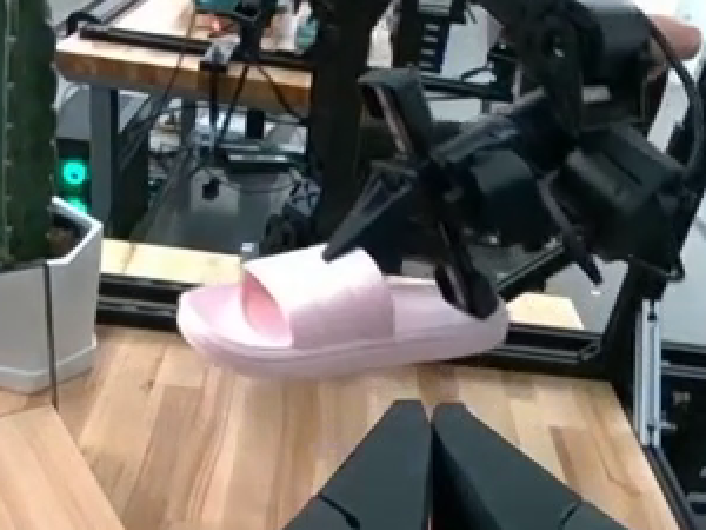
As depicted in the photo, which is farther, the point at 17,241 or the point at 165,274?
the point at 165,274

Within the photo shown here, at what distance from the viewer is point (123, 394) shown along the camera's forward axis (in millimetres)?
733

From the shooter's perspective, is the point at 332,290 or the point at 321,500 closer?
the point at 321,500

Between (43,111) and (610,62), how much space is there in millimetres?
446

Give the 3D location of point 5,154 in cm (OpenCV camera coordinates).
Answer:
(-28.4, -8.9, 63.4)

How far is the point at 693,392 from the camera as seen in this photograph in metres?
0.88

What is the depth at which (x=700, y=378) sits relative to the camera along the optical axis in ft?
2.86

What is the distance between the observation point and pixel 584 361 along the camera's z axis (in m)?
0.87

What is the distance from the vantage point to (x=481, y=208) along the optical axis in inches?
19.68

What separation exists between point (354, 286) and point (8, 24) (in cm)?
33.9

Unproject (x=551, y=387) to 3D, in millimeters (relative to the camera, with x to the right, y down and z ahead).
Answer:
(224, 139, 848)

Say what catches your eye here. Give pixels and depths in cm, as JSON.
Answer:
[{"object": "slide", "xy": [342, 314], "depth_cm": 51.2}]

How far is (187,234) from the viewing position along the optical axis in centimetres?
259.4

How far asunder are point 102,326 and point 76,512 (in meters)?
0.32

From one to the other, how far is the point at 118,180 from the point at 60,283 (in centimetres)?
155.7

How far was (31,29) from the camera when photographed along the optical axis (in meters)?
0.61

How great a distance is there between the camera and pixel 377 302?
0.52m

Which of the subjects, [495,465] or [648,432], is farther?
[648,432]
